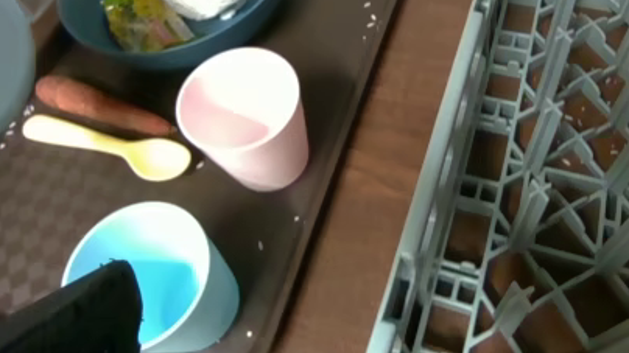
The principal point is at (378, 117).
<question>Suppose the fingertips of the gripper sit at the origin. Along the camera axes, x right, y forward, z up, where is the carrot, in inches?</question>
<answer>[-9.8, 12.0, 2.0]</answer>
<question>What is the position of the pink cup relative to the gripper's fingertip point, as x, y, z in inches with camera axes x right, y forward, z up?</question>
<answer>[-3.8, 10.0, 1.7]</answer>
